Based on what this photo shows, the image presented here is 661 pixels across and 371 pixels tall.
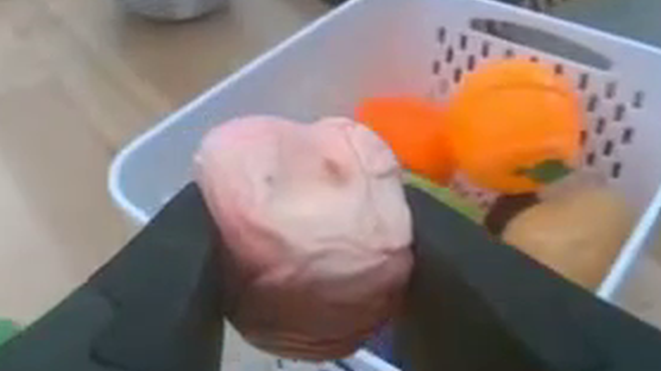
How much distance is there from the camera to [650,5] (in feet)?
7.640

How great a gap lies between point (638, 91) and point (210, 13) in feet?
0.943

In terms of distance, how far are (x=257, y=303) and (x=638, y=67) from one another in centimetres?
27.2

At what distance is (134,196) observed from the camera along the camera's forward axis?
255 mm

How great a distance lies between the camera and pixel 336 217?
8.9cm

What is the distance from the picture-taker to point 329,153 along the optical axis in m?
0.097

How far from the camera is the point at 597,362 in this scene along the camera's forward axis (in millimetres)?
64

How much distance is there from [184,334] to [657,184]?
0.969ft

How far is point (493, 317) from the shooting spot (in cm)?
7.6

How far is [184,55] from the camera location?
1.547 feet

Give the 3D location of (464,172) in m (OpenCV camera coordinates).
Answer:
(0.054, -0.006, 0.329)

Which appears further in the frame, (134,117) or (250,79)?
(134,117)

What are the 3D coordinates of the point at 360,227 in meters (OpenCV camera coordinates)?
(0.003, 0.004, 0.090)

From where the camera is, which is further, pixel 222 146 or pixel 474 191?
pixel 474 191

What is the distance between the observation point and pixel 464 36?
0.358 metres

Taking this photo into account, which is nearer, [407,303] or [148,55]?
[407,303]

